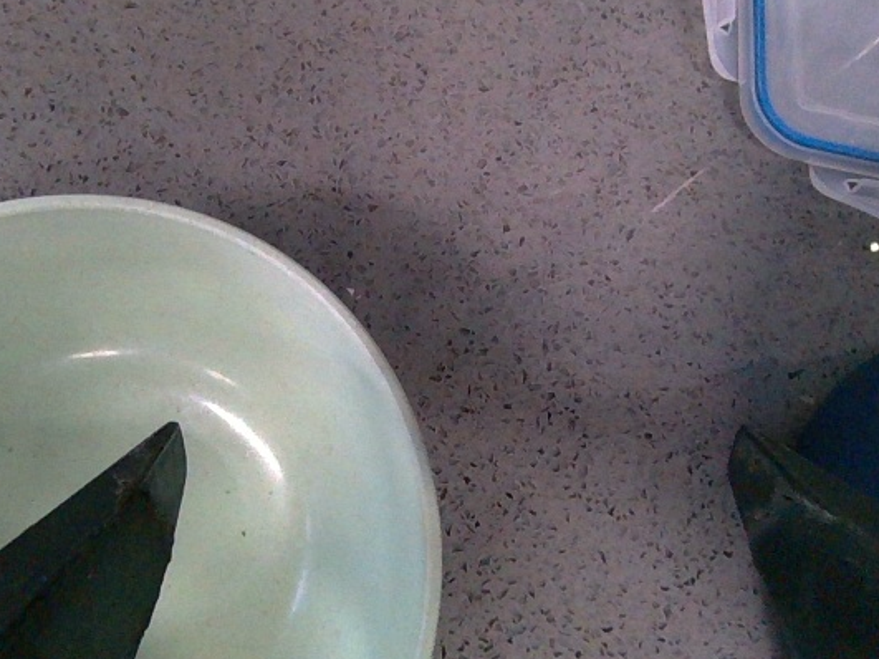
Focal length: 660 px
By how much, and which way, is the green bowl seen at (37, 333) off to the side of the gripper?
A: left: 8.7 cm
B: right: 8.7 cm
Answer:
A
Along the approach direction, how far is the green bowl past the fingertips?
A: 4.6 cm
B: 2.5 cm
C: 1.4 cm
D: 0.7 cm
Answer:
A
